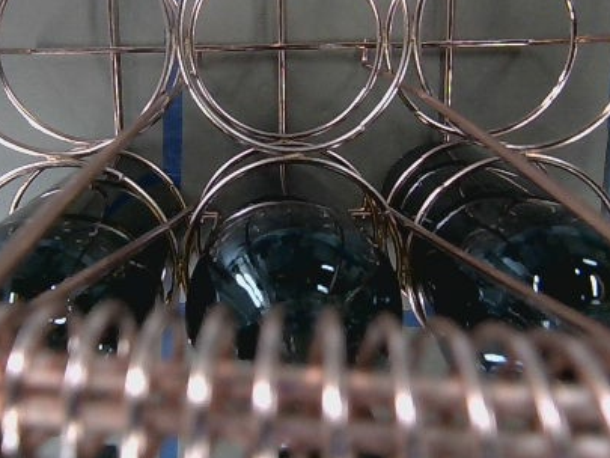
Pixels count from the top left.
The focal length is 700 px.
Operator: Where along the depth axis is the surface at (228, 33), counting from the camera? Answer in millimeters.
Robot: 356
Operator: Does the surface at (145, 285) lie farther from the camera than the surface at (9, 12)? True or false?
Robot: false
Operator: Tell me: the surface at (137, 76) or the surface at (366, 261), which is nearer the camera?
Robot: surface at (366, 261)
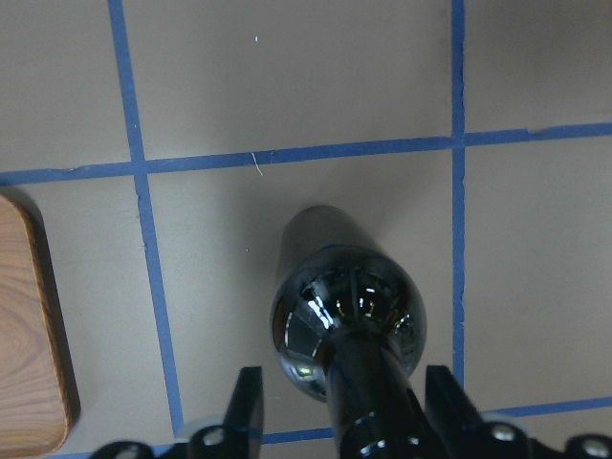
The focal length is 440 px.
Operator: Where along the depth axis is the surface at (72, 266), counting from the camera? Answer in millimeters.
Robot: 342
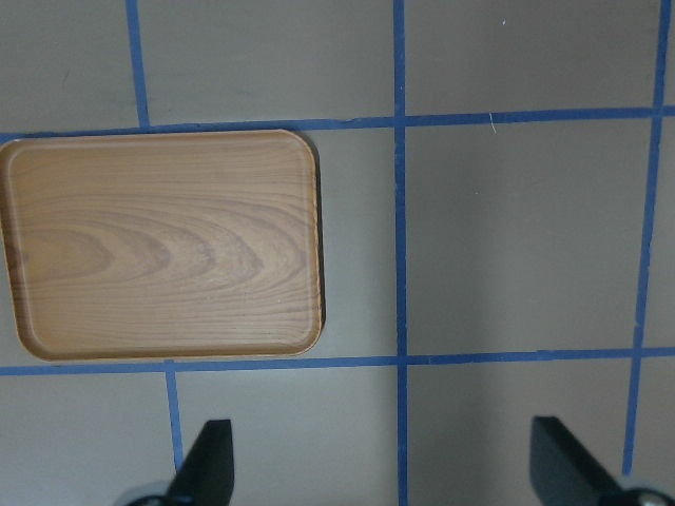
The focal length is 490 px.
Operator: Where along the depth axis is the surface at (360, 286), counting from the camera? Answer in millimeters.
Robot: 492
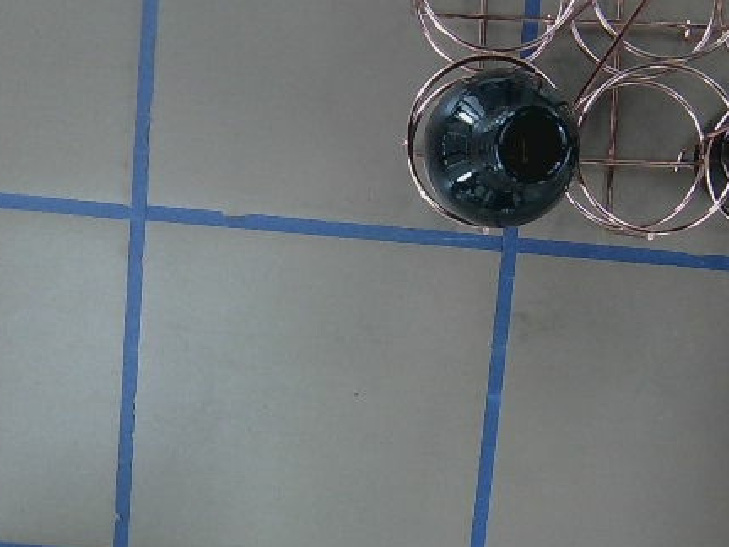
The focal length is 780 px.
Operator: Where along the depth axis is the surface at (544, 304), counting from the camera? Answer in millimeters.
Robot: 509
